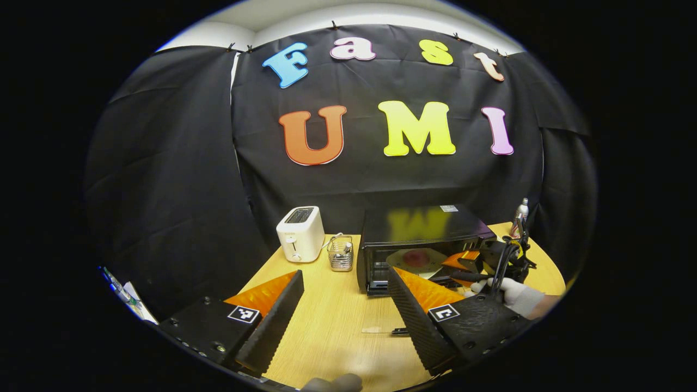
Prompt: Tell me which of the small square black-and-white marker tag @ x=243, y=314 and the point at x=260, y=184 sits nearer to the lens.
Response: Of the two, the small square black-and-white marker tag @ x=243, y=314 and the point at x=260, y=184, the one nearest the camera is the small square black-and-white marker tag @ x=243, y=314.

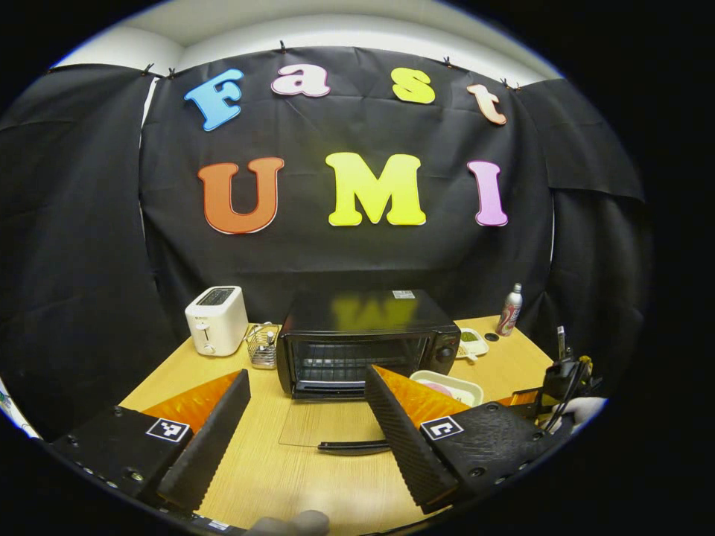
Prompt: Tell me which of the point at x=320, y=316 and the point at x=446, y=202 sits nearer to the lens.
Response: Of the two, the point at x=320, y=316 and the point at x=446, y=202, the one nearest the camera is the point at x=320, y=316.

